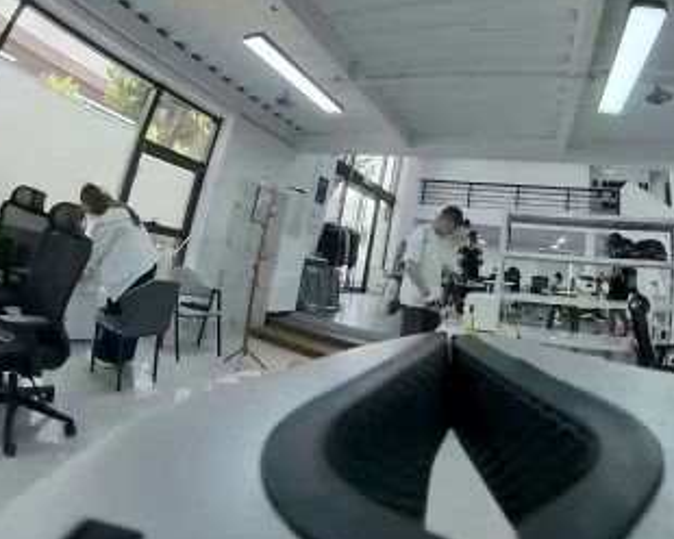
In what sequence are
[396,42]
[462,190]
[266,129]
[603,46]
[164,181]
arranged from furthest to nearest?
[462,190] → [266,129] → [164,181] → [396,42] → [603,46]

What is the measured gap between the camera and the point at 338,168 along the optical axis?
551.7 cm

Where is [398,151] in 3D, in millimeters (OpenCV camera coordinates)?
(763, -1543, 4064)

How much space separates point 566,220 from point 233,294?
12.615ft

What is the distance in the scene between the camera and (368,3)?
1.792 m

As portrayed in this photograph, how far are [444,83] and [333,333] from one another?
10.657 ft

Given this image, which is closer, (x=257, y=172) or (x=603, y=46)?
(x=603, y=46)

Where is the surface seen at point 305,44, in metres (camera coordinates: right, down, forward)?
(-0.395, -1.905, 2.496)

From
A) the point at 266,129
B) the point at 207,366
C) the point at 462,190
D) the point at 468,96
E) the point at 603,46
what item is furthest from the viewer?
the point at 462,190

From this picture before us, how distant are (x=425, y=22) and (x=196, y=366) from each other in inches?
134.87

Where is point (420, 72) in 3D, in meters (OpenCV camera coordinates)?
(0.673, -1.763, 2.522)

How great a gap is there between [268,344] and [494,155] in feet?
11.942

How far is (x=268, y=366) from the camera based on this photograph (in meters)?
3.547

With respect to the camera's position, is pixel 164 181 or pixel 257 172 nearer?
pixel 164 181

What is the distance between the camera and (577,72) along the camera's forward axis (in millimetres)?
1573

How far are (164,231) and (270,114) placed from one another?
1997mm

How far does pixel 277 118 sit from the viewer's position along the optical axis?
14.383ft

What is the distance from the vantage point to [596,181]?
4644 millimetres

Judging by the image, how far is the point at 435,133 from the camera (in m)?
3.861

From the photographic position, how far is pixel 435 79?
8.095 feet

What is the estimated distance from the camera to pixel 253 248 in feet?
13.793

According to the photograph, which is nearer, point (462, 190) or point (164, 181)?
point (164, 181)

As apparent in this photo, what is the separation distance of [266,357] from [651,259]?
411.9 cm
